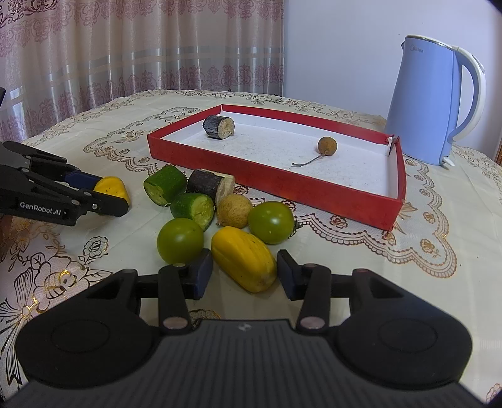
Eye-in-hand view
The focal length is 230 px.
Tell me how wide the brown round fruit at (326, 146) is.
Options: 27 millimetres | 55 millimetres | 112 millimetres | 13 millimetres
27 millimetres
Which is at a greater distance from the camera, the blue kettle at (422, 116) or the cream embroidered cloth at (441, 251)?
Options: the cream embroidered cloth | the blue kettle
the blue kettle
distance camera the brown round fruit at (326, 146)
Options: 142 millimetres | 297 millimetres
297 millimetres
